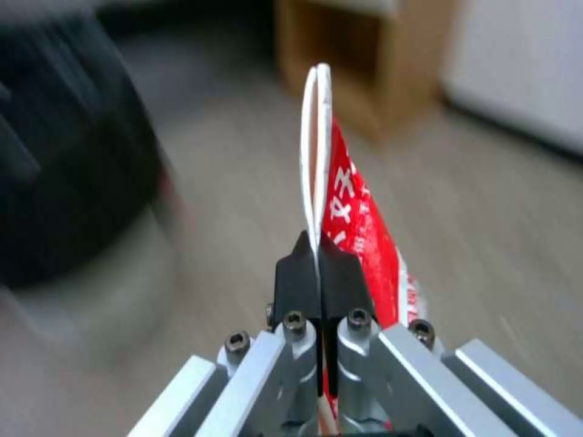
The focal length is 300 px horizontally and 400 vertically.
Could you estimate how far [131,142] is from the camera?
0.349 metres

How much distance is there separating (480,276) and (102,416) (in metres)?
0.645

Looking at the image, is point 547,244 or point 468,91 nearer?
point 547,244

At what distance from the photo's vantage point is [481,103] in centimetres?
85.7

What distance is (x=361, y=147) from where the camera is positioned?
86.3 centimetres

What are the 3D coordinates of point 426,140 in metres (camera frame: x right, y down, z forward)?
(0.400, -0.164, 0.882)

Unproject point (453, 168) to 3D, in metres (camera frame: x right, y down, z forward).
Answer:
(0.429, -0.092, 0.789)

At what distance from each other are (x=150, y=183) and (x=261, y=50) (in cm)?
75.1

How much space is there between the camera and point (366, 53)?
1043 mm

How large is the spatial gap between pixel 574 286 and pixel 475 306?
0.639ft

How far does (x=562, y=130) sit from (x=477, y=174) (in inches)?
8.15

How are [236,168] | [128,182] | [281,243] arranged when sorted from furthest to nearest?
1. [236,168]
2. [281,243]
3. [128,182]

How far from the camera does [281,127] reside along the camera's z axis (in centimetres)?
95.9

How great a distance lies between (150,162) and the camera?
37.6 cm

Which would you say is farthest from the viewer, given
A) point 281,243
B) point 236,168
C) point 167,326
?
point 236,168

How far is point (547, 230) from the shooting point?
24.81 inches

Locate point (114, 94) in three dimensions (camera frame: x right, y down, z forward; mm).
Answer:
(-200, -102, 338)

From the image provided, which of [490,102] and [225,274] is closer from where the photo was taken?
[225,274]

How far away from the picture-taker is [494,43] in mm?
787

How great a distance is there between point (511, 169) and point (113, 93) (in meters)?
0.894

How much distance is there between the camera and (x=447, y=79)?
0.821m

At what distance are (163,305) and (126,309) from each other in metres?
0.063
